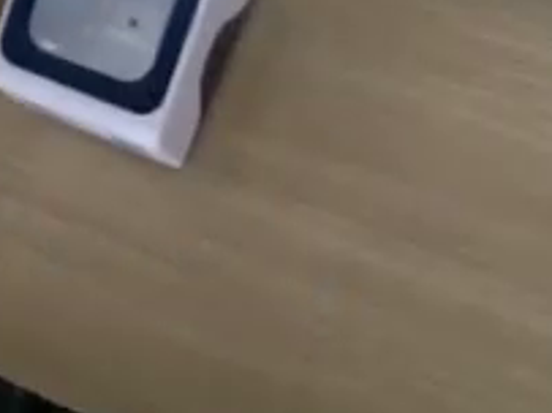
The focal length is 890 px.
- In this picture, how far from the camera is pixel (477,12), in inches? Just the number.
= 16.3
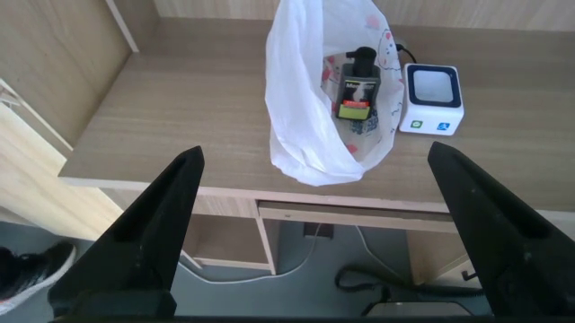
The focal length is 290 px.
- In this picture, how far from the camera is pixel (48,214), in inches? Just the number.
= 35.6
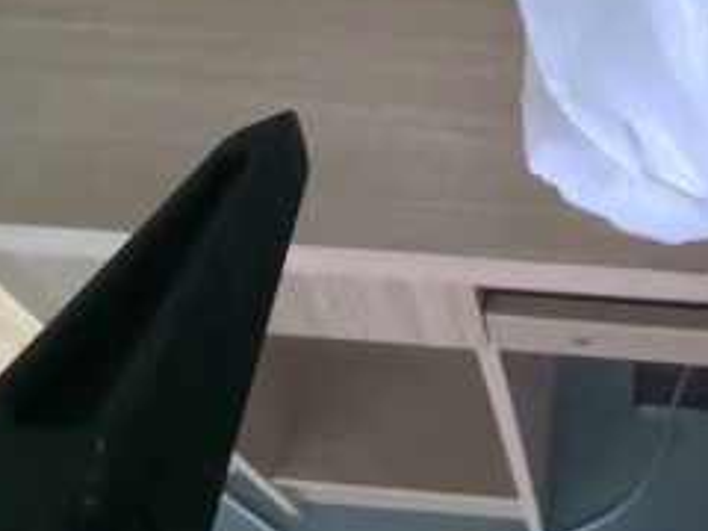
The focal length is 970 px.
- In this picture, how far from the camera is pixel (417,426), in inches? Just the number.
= 41.8
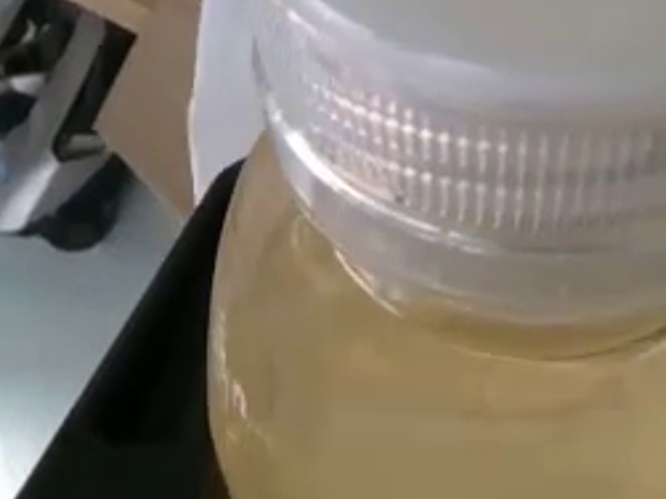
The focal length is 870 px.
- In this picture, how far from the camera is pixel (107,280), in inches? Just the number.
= 77.6
